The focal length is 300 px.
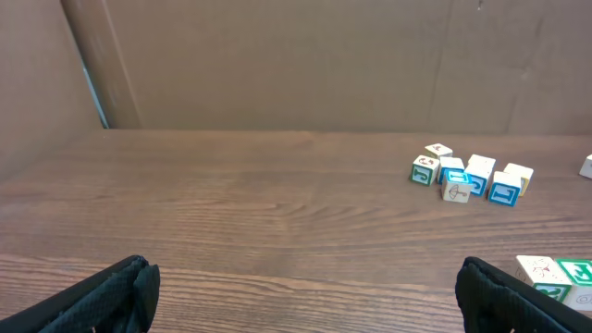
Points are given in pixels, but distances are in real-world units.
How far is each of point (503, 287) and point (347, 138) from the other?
52.0cm

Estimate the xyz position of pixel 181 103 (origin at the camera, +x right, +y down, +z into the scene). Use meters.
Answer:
(-0.253, -0.141, 0.659)

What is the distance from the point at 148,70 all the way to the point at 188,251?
0.46 meters

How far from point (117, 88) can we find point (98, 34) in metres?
0.11

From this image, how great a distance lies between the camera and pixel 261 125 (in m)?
0.65

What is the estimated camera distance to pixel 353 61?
55.3cm

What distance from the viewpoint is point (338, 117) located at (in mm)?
615

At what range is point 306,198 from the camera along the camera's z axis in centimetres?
41.9

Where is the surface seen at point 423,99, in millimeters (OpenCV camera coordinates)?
(239, -129, 568)

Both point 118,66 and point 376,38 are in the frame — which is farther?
point 118,66

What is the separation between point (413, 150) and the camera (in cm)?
52.8

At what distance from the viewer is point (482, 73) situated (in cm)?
52.9

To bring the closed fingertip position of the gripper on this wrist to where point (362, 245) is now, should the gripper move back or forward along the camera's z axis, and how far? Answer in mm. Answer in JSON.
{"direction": "forward", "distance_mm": 239}

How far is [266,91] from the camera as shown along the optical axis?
61.1 centimetres

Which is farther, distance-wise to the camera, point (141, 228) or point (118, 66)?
point (118, 66)

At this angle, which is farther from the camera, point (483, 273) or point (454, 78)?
point (454, 78)

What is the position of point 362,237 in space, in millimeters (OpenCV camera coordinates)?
(75, 81, 346)

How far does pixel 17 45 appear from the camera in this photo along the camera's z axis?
0.53m

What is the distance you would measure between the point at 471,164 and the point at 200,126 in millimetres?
539

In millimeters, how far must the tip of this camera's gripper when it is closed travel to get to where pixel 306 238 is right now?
258

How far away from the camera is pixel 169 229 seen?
372 mm

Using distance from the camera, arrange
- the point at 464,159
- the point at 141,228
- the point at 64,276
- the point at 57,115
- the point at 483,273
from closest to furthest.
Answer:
the point at 483,273 < the point at 64,276 < the point at 141,228 < the point at 464,159 < the point at 57,115

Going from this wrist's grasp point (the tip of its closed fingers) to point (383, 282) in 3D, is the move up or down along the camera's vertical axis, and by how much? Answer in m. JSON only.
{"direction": "down", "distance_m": 0.078}

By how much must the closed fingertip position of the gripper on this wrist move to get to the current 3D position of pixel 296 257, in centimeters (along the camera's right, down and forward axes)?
(0.0, 6.3, 22.8)

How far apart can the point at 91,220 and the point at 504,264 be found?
49.3 cm

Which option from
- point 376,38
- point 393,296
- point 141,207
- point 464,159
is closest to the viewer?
point 393,296

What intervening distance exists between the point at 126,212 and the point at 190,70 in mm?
334
